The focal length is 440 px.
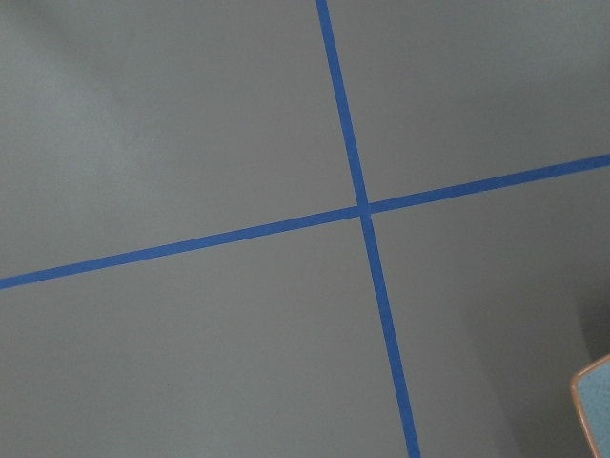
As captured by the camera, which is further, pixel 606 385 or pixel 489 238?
pixel 489 238

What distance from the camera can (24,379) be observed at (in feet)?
1.390

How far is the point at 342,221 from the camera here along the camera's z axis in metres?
0.401

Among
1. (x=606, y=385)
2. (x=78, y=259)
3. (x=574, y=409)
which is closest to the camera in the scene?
(x=606, y=385)

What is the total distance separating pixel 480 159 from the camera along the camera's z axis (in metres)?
0.391

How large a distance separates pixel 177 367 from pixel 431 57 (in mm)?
367

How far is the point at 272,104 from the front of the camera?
1.372ft

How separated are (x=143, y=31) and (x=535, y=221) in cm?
41.1

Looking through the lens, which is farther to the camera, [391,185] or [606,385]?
[391,185]

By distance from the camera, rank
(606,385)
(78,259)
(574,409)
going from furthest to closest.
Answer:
1. (78,259)
2. (574,409)
3. (606,385)

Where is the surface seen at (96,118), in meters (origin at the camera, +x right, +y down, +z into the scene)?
(-0.206, -0.111, 0.438)

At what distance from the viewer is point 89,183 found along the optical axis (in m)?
0.433

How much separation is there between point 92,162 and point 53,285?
0.412 ft

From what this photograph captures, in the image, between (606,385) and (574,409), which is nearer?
(606,385)

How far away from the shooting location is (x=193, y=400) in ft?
1.319

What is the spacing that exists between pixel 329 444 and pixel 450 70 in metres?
0.350

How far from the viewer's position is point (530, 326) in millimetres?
374

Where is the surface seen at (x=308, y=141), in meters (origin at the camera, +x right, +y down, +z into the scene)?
(0.003, -0.083, 0.411)

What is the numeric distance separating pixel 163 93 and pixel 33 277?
8.68 inches

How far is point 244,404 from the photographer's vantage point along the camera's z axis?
1.300 ft

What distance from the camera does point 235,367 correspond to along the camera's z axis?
0.400m

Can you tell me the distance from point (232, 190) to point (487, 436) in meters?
0.308

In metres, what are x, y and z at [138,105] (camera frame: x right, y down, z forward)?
(-0.163, -0.123, 0.434)
